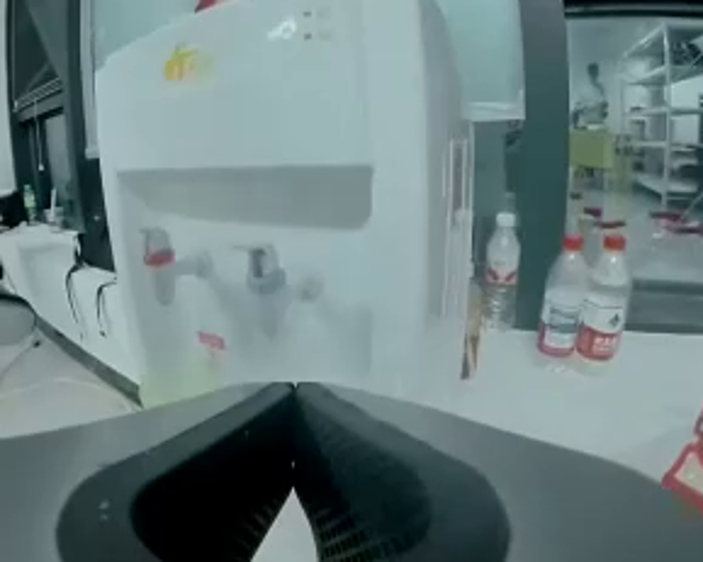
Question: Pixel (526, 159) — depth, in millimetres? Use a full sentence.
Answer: Looking through the camera, pixel (526, 159) is about 635 millimetres away.

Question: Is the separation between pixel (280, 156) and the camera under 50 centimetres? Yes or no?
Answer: yes

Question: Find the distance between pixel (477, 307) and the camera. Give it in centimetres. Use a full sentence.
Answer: Pixel (477, 307) lies at roughly 57.6 centimetres from the camera.

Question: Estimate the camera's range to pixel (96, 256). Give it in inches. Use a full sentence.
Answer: Looking through the camera, pixel (96, 256) is about 41.0 inches away.

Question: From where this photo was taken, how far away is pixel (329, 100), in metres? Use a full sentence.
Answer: Looking through the camera, pixel (329, 100) is about 0.178 metres away.

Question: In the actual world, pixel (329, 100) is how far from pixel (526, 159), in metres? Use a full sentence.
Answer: The segment joining pixel (329, 100) and pixel (526, 159) has a length of 0.582 metres.

